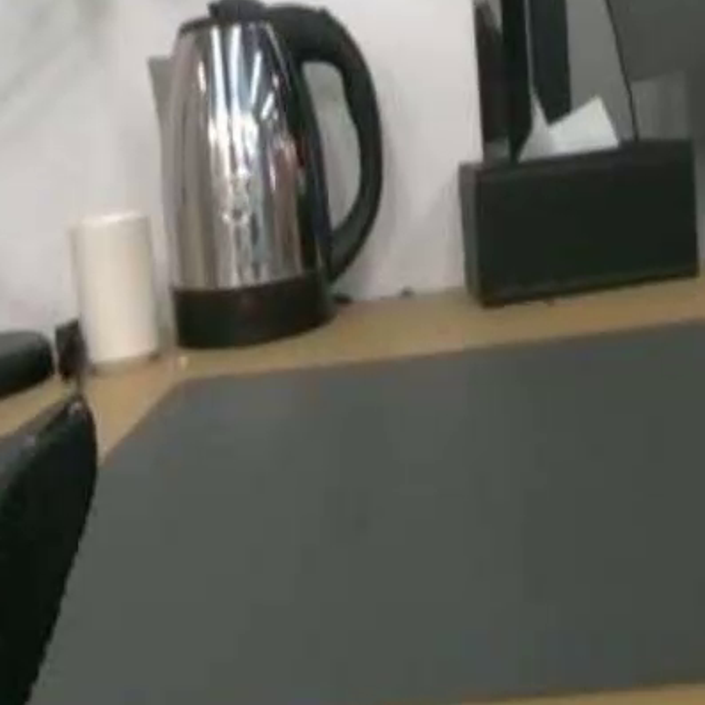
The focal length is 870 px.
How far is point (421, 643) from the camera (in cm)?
26.2
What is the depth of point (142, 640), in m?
0.29
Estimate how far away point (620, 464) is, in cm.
36.9
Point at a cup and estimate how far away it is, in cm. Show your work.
Location: (107, 244)
Edges: (76, 294), (152, 286)
Span in the image = √((152 - 76)² + (294 - 286)²) = 76 px
Real span ≈ 6.2 cm
Depth = focal length · real span / span in the image = 870 · 6.2 / 76 = 71.0 cm
